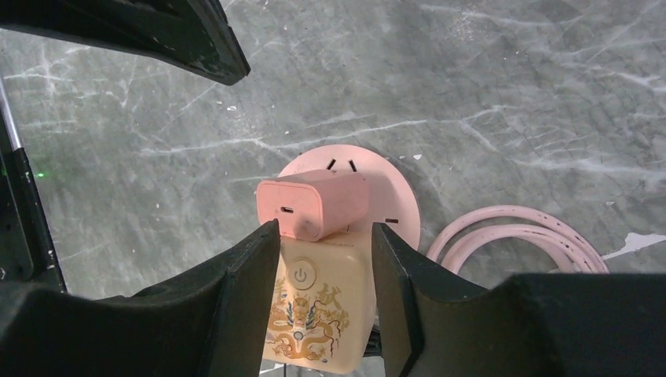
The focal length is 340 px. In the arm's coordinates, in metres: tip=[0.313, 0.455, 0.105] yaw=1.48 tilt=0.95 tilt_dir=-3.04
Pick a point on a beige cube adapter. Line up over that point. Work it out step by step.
Beige cube adapter: pixel (324, 300)
Spot straight below the gripper: (328, 229)
Error right in the image ≈ -0.001 m
Error up in the image ≈ -0.031 m
Image right, in the arm's axes = (cos(yaw), sin(yaw)) = (cos(1.48), sin(1.48)) = (0.091, 0.996)
Image up, in the arm's axes = (-sin(yaw), cos(yaw)) = (-0.996, 0.091)
Move = error right × image right + error up × image up = -0.001 × (0.091, 0.996) + (-0.031) × (-0.996, 0.091) = (0.031, -0.004) m
New position = tip + move = (0.313, 0.455) + (0.031, -0.004) = (0.344, 0.451) m
Length of the move = √(0.031² + (-0.004)²) = 0.031 m
Lined up before moving (within 0.02 m)? 0.031 ≥ 0.02, so no
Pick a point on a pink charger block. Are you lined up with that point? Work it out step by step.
Pink charger block: pixel (315, 199)
Spot straight below the gripper: (328, 229)
Error right in the image ≈ -0.005 m
Error up in the image ≈ 0.013 m
Image right, in the arm's axes = (cos(yaw), sin(yaw)) = (cos(1.48), sin(1.48)) = (0.091, 0.996)
Image up, in the arm's axes = (-sin(yaw), cos(yaw)) = (-0.996, 0.091)
Move = error right × image right + error up × image up = -0.005 × (0.091, 0.996) + 0.013 × (-0.996, 0.091) = (-0.013, -0.004) m
New position = tip + move = (0.313, 0.455) + (-0.013, -0.004) = (0.300, 0.451) m
Length of the move = √((-0.013)² + (-0.004)²) = 0.014 m
Lined up (within 0.02 m)? 0.014 < 0.02, so yes
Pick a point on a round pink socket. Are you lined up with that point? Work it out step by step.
Round pink socket: pixel (394, 207)
Spot straight below the gripper: (328, 229)
Error right in the image ≈ 0.023 m
Error up in the image ≈ 0.009 m
Image right, in the arm's axes = (cos(yaw), sin(yaw)) = (cos(1.48), sin(1.48)) = (0.091, 0.996)
Image up, in the arm's axes = (-sin(yaw), cos(yaw)) = (-0.996, 0.091)
Move = error right × image right + error up × image up = 0.023 × (0.091, 0.996) + 0.009 × (-0.996, 0.091) = (-0.007, 0.024) m
New position = tip + move = (0.313, 0.455) + (-0.007, 0.024) = (0.306, 0.479) m
Length of the move = √((-0.007)² + 0.024²) = 0.025 m
Lined up (within 0.02 m)? 0.025 ≥ 0.02, so no
